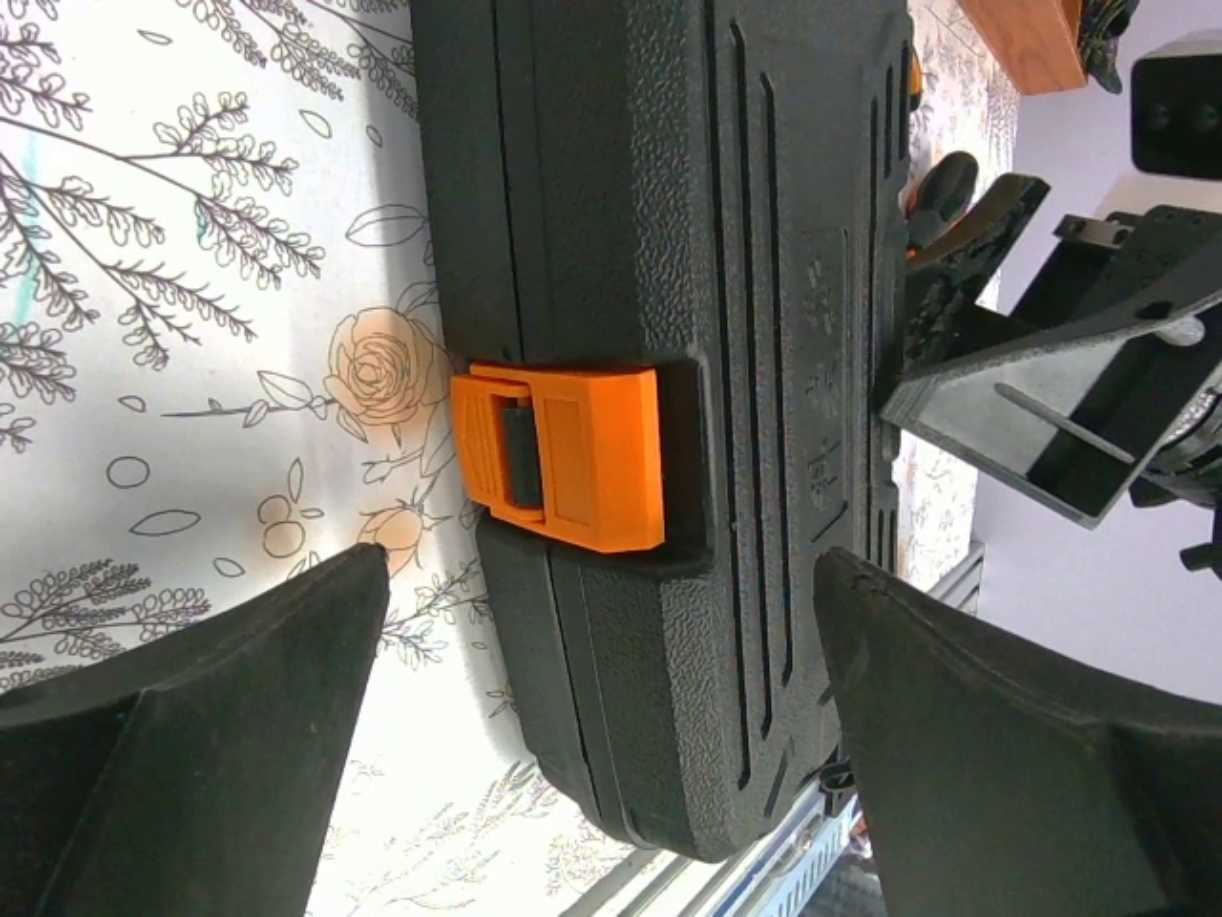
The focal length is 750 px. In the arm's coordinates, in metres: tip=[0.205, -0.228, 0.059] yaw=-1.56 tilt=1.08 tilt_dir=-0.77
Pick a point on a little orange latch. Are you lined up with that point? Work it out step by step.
Little orange latch: at (558, 447)
Spot straight below the gripper: (573, 555)
Offset right in the picture ≈ -0.001 m
Offset up in the picture ≈ 0.022 m
Picture right, in the arm's axes = (cos(yaw), sin(yaw)) = (cos(-1.56), sin(-1.56)) = (0.011, -1.000)
Picture up, in the arm's axes = (-sin(yaw), cos(yaw)) = (1.000, 0.011)
Move = offset right * picture right + offset up * picture up = -0.001 * (0.011, -1.000) + 0.022 * (1.000, 0.011) = (0.022, 0.001) m
Target = tip + move = (0.205, -0.228) + (0.022, 0.001) = (0.227, -0.227) m
Length of the move = sqrt(0.022^2 + 0.001^2) = 0.022 m
Lined up (within 0.02 m)? 0.022 >= 0.02, so no
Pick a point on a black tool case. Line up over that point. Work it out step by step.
Black tool case: at (663, 180)
Spot straight below the gripper: (573, 555)
Offset right in the picture ≈ 0.004 m
Offset up in the picture ≈ 0.072 m
Picture right, in the arm's axes = (cos(yaw), sin(yaw)) = (cos(-1.56), sin(-1.56)) = (0.011, -1.000)
Picture up, in the arm's axes = (-sin(yaw), cos(yaw)) = (1.000, 0.011)
Move = offset right * picture right + offset up * picture up = 0.004 * (0.011, -1.000) + 0.072 * (1.000, 0.011) = (0.072, -0.003) m
Target = tip + move = (0.205, -0.228) + (0.072, -0.003) = (0.277, -0.231) m
Length of the move = sqrt(0.072^2 + (-0.003)^2) = 0.072 m
Lined up before moving (within 0.02 m)? 0.072 >= 0.02, so no
